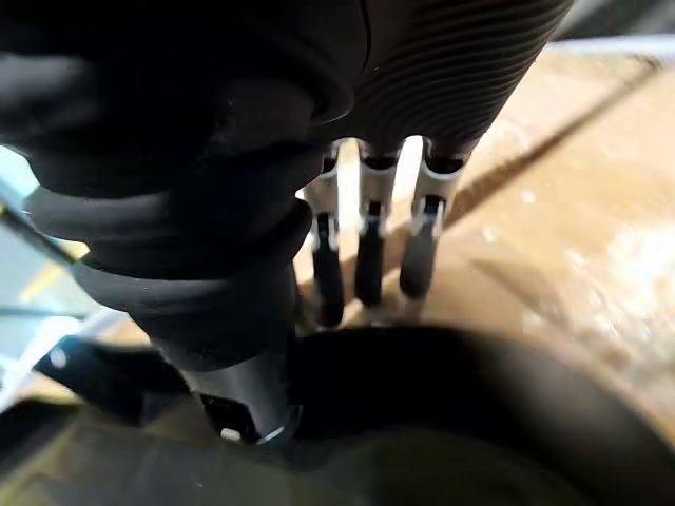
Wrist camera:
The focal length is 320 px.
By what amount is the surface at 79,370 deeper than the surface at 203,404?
Depth-wise, the surface at 79,370 exceeds the surface at 203,404 by 70 millimetres.
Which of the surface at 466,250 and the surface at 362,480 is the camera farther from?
For the surface at 466,250 versus the surface at 362,480, the deeper object is the surface at 466,250.
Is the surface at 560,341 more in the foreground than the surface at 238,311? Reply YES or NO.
NO.
